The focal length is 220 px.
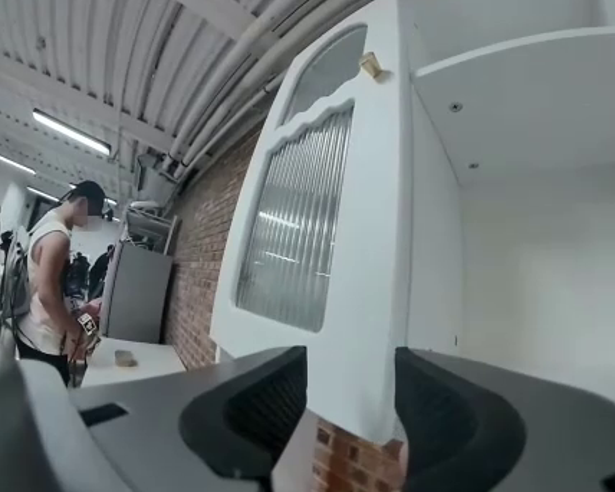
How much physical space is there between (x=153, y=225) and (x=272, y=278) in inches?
116.03

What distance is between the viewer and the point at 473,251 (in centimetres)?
28.9

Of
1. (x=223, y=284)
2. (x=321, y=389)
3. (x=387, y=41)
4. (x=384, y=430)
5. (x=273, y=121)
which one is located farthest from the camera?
(x=273, y=121)

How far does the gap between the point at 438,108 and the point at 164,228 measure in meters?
3.075

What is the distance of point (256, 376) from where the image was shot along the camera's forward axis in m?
0.070

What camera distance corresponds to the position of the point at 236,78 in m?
1.492

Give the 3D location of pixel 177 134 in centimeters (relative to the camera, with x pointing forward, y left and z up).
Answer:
(246.4, 168.6, 137.5)

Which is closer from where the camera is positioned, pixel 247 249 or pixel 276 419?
pixel 276 419

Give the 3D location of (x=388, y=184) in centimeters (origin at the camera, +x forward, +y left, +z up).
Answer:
(14.4, -5.7, 4.4)

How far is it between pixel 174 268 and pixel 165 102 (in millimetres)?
1735

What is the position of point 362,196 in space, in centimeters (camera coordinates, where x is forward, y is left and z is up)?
(16.0, -4.2, 3.8)

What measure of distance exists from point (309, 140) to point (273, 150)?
0.301 feet

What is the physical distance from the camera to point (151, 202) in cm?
251.8

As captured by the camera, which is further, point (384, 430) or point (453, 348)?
point (453, 348)

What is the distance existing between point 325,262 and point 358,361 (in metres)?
0.083

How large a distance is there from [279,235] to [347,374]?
16.7 cm

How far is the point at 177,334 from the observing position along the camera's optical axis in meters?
1.608

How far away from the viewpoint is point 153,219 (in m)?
2.483

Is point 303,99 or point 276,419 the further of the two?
point 303,99

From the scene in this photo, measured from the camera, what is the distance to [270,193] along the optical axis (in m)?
0.303

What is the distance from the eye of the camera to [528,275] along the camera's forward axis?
0.709ft

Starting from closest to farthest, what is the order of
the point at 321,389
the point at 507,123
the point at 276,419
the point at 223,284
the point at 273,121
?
the point at 276,419 < the point at 321,389 < the point at 507,123 < the point at 223,284 < the point at 273,121

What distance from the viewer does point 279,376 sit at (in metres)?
0.078
